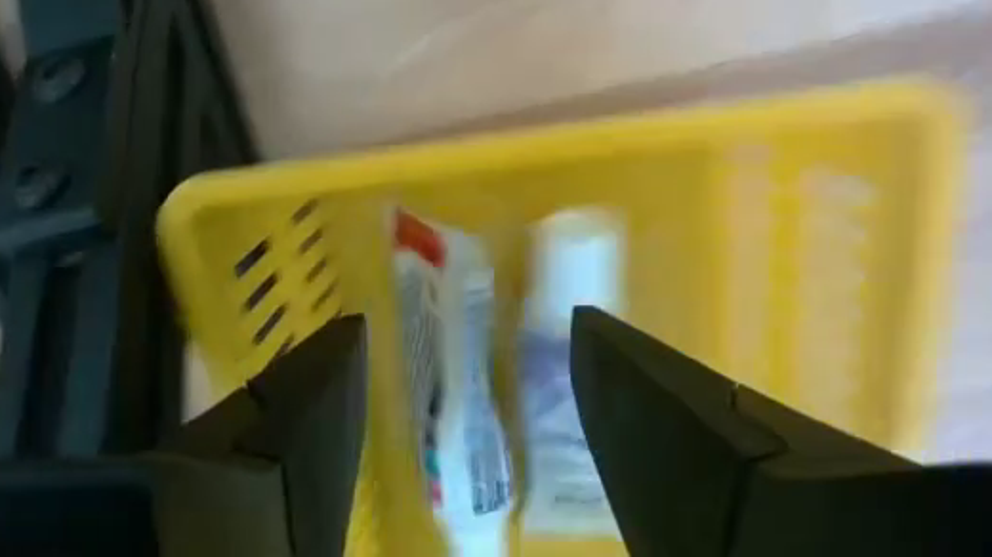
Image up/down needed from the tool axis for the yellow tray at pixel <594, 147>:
up
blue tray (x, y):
No blue tray in this image.
